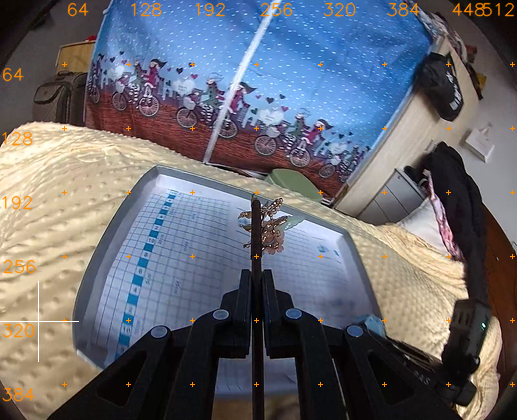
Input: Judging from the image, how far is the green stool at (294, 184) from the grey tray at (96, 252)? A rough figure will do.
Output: ~33 in
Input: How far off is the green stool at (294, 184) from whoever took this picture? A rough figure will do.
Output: ~35 in
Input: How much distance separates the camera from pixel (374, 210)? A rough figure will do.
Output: ~45 in
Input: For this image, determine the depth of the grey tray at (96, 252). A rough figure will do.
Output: ~5 in
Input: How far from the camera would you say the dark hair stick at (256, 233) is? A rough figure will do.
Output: ~5 in
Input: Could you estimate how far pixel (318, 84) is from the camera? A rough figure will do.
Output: ~25 in
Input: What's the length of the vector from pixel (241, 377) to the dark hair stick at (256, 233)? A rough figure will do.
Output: ~5 in
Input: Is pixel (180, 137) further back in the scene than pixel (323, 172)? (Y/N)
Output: N
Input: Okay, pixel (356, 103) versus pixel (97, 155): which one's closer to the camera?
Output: pixel (97, 155)
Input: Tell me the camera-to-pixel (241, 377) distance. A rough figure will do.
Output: ~6 in
